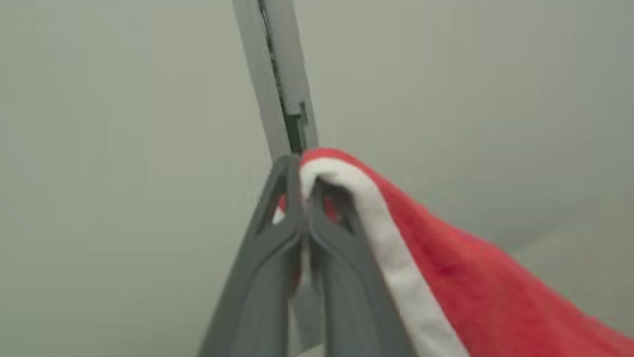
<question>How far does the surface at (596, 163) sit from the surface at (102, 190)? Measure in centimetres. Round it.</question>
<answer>~84 cm</answer>
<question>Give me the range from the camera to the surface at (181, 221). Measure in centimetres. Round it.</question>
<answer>~54 cm</answer>
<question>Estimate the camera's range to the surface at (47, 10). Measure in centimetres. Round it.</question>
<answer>~42 cm</answer>
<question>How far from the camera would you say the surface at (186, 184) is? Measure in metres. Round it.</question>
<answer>~0.53 m</answer>
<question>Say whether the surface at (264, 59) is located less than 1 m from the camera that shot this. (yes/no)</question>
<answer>yes</answer>
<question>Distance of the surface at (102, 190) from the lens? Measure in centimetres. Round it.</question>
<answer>~49 cm</answer>
